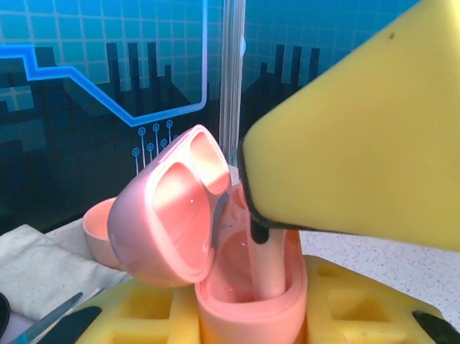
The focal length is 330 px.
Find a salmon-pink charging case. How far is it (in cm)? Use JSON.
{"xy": [175, 182], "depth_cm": 7.2}
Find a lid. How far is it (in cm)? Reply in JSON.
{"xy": [177, 201], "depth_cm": 6.9}
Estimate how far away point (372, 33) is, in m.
0.63
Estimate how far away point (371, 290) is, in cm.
6.7
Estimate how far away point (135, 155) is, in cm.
65.9
